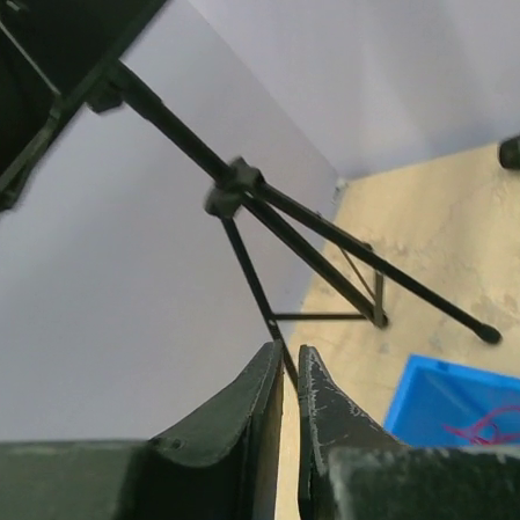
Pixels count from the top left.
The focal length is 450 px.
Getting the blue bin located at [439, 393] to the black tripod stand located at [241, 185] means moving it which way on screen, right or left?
left
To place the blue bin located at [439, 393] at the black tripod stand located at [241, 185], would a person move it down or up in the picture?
up
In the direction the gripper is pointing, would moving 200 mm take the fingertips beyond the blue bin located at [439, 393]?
yes
